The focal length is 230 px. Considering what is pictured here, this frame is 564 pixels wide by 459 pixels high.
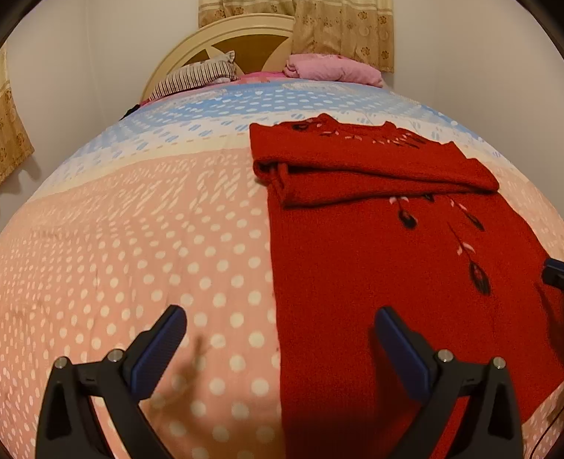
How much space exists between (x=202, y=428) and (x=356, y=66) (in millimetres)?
1550

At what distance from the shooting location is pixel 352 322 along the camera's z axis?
0.122 metres

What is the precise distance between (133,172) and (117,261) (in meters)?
0.214

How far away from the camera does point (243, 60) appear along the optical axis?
135.9 cm

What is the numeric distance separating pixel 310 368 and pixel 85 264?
0.235m

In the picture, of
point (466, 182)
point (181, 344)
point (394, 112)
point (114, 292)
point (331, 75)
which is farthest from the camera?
point (331, 75)

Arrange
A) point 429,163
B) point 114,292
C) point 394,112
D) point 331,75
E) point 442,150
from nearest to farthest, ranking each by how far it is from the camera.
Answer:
point 114,292, point 429,163, point 442,150, point 394,112, point 331,75

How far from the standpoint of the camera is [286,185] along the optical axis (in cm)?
20.2

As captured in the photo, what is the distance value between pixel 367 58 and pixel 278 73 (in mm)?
727

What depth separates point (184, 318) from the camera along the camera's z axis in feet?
0.330

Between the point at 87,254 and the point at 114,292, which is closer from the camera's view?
the point at 114,292

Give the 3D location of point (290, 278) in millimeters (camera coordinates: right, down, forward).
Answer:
(5, 32, 148)

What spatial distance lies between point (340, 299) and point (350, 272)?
2.2cm

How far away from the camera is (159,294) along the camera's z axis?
0.144 m

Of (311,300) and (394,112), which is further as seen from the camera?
(394,112)

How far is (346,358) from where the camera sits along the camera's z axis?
4.23 inches

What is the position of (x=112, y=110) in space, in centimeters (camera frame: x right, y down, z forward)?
(-156.7, -114.5, 144.8)

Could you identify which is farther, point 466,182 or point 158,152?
point 158,152

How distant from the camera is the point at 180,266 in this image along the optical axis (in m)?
0.166

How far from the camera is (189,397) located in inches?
3.76

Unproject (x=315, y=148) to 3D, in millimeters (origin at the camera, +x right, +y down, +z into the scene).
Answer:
(42, -103, 273)

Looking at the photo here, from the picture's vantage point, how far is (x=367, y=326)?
0.393 feet

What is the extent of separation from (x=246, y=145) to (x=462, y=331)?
36.5cm
